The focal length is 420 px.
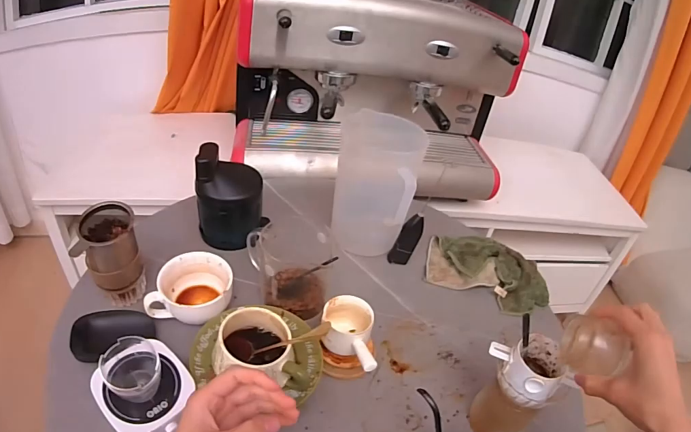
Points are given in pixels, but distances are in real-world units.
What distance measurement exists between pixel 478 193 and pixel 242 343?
68.6cm

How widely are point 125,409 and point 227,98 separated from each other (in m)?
1.074

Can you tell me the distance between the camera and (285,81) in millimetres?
938

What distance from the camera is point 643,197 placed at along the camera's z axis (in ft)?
5.097

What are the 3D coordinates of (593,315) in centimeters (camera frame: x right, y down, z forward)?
(23.9, 8.9, 34.3)

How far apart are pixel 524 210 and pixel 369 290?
65.6 centimetres

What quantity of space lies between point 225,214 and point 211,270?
0.331ft

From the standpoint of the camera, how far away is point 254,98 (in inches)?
37.03

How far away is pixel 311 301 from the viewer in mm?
565

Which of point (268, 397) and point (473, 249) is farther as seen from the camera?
point (473, 249)

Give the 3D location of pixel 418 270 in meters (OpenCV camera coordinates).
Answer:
(0.121, 0.090, 0.682)

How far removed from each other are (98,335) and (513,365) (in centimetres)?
50.6

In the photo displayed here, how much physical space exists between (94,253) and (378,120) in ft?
1.424

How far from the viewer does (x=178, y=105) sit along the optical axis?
1202 millimetres

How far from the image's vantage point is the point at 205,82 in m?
1.187

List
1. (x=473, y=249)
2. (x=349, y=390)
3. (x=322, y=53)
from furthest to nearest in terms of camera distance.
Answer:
(x=322, y=53), (x=473, y=249), (x=349, y=390)

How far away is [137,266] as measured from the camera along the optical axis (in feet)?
1.733

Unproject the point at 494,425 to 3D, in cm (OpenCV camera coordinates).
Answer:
(18.3, 25.2, 44.1)

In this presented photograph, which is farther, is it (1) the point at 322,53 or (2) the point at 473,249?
(1) the point at 322,53

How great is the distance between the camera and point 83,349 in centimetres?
44.7

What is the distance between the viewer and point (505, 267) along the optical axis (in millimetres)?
681

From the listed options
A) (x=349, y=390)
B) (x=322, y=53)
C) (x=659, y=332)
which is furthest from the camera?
(x=322, y=53)
